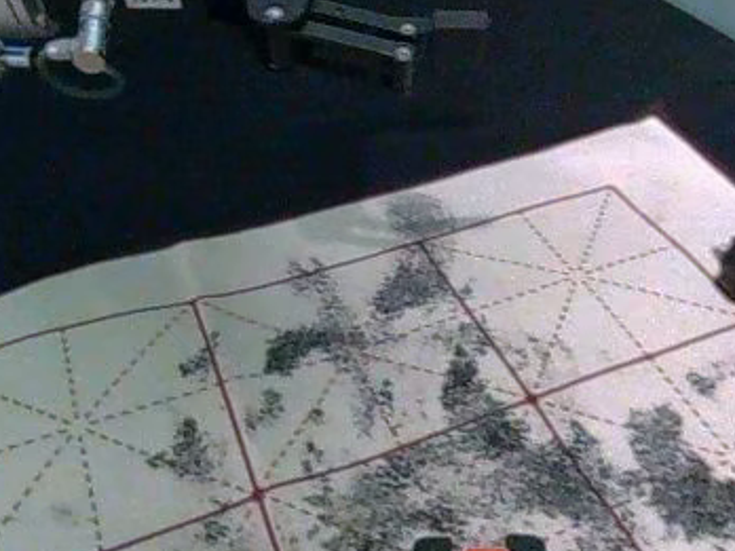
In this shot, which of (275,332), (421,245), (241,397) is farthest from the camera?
(421,245)

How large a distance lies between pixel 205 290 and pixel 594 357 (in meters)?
0.158

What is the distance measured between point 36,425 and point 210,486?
0.070 metres

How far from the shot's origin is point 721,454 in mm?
263

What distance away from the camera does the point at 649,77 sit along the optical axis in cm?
46.2

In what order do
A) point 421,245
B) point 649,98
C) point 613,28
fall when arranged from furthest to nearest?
point 613,28
point 649,98
point 421,245

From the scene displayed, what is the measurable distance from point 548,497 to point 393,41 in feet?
0.500

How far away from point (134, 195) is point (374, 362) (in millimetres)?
162

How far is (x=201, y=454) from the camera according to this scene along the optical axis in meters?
0.283

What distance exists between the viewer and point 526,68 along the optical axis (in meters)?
0.481

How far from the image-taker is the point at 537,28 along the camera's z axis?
1.710ft

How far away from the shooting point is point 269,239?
37.1 cm

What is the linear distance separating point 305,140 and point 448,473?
0.721 feet

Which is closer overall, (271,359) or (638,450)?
(638,450)

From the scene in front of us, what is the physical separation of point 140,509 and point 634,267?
0.211 meters

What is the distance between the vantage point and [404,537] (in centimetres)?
25.2

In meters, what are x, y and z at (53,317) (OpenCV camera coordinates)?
(-0.123, 0.017, 0.340)

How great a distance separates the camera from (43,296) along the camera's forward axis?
1.146 ft

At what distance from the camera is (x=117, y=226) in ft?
1.261

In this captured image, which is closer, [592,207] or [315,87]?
[592,207]

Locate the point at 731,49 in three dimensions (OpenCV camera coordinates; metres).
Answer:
(0.218, -0.136, 0.483)

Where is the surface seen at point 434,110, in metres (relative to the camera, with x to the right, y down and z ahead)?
(0.036, -0.089, 0.449)

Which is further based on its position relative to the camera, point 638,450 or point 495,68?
point 495,68
